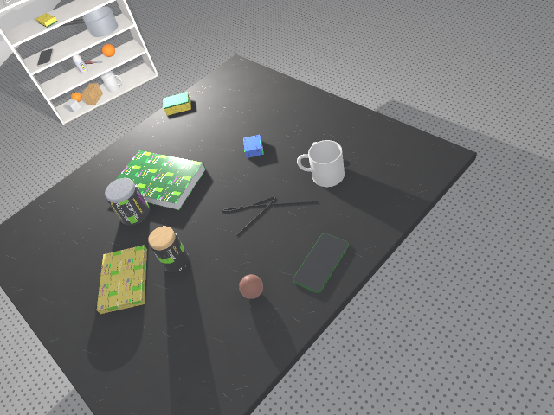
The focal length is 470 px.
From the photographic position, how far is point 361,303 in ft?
5.779

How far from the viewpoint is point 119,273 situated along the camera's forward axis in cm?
121.6

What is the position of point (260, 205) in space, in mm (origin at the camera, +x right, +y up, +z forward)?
(-44, 6, 1302)

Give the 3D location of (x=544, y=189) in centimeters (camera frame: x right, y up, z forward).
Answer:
(109.7, 7.3, 193.7)

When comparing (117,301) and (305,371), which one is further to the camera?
(305,371)

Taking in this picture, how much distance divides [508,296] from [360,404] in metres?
0.653

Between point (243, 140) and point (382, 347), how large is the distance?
85.9 cm

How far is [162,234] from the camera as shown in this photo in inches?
45.18

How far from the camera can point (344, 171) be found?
1.311 metres

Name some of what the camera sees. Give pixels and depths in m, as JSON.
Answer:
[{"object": "mug", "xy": [327, 170], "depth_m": 1.255}, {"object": "phone", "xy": [320, 263], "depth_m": 1.142}, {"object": "sponge", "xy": [177, 104], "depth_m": 1.622}, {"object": "jar", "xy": [168, 249], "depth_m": 1.139}]

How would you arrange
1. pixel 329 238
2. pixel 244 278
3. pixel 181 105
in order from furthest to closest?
pixel 181 105
pixel 329 238
pixel 244 278

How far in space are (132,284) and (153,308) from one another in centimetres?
8.7

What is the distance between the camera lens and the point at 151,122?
164.3cm

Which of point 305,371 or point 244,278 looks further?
point 305,371

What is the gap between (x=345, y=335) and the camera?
5.562ft

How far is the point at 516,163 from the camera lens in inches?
80.64

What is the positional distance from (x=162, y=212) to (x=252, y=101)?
517 mm

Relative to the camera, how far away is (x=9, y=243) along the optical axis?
1390mm
